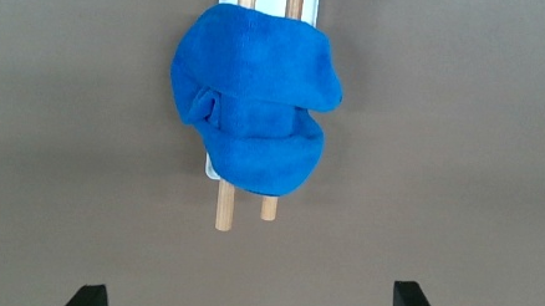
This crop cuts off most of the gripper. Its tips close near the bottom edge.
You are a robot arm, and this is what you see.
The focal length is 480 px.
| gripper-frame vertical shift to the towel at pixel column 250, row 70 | Up 0.074 metres |
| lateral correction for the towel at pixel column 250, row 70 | Left |
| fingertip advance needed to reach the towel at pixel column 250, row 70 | 0.240 metres |
